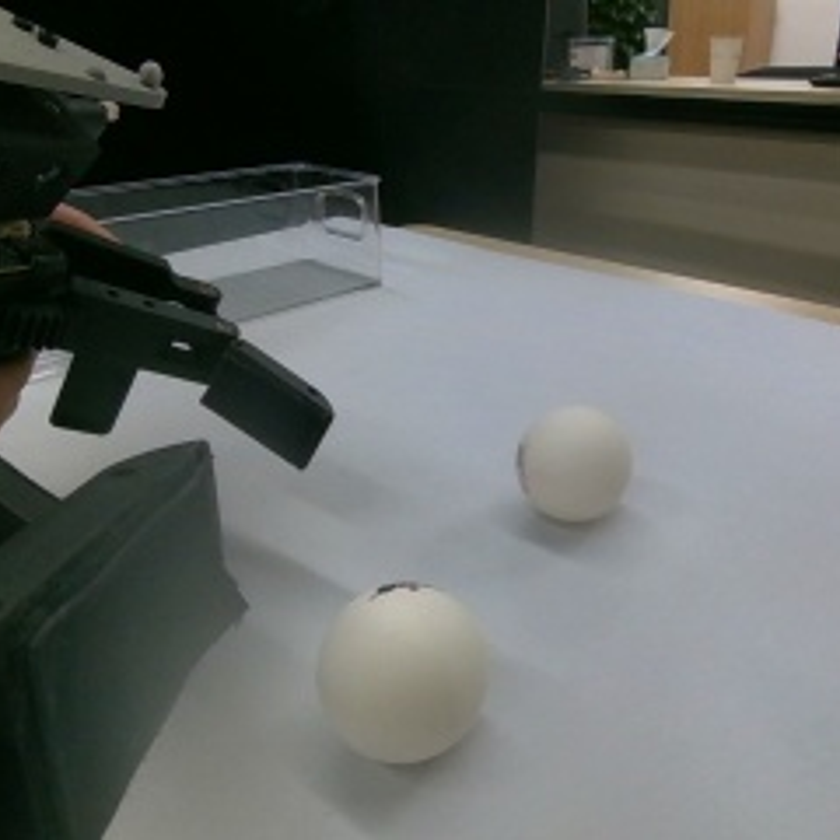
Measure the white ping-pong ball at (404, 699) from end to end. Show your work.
Physical size ~ 3.7 cm
Edge pixels: (404, 586), (404, 761)
Size in the image = 761 - 586 = 175 px
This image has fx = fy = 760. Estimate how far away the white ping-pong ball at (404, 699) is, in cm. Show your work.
Depth = focal length * physical size / size in the image = 760 * 3.7 / 175 = 16.1 cm
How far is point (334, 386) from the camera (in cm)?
37.5
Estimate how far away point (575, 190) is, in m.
1.888
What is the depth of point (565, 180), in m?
1.900
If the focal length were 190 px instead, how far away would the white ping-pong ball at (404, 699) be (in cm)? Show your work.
Depth = focal length * physical size / size in the image = 190 * 3.7 / 175 = 4.0 cm
